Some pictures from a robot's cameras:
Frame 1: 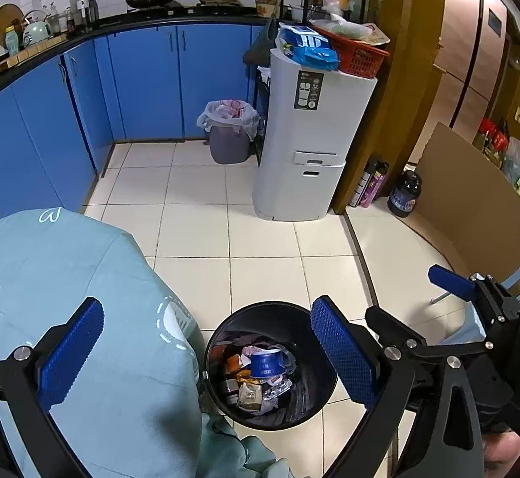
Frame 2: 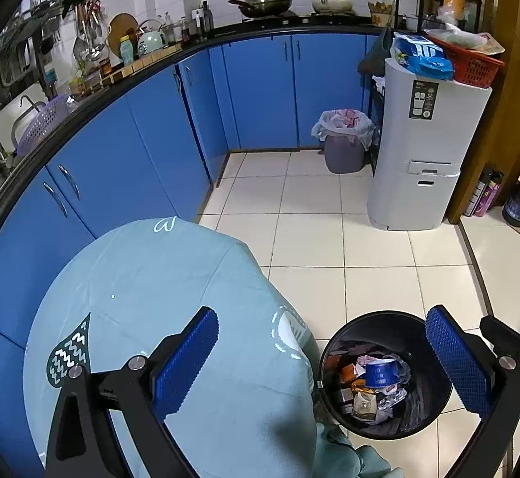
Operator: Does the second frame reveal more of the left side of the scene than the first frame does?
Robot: Yes.
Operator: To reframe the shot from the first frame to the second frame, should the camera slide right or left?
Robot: Left.
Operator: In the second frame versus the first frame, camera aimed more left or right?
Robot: Left.
